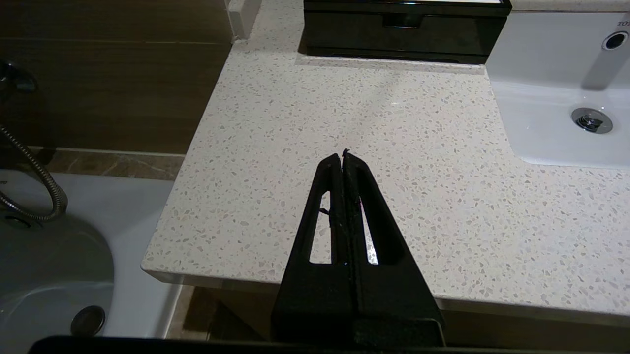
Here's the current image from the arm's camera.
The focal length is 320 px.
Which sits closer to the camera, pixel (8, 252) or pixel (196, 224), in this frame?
Pixel (196, 224)

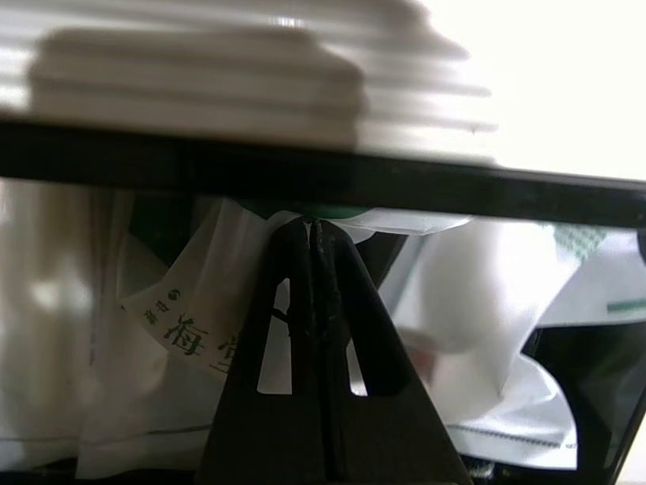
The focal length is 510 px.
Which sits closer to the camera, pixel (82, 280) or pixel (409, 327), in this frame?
Pixel (82, 280)

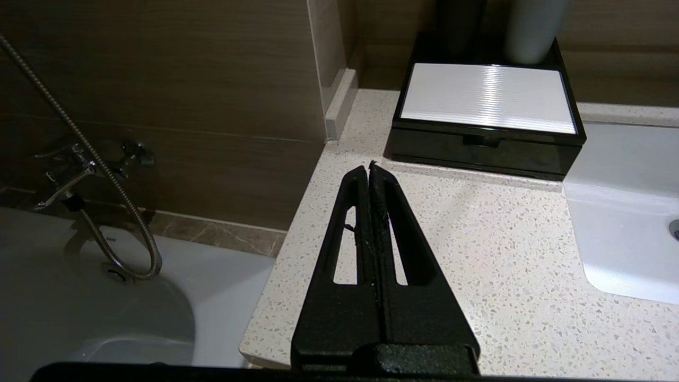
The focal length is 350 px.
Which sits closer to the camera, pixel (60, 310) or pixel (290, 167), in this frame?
Pixel (290, 167)

